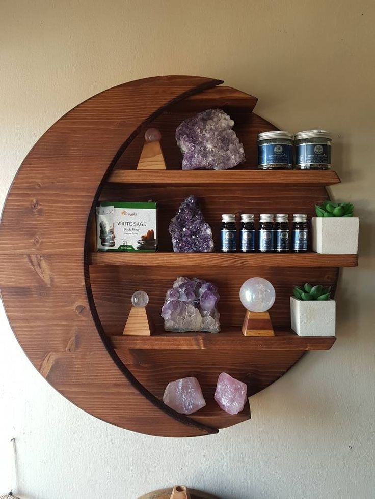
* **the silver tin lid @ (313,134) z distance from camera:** 804 mm
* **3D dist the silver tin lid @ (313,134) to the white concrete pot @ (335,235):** 156 mm
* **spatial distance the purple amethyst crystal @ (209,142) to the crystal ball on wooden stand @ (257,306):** 265 mm
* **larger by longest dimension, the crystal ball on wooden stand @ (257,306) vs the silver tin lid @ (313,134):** the crystal ball on wooden stand
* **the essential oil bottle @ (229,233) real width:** 24 mm
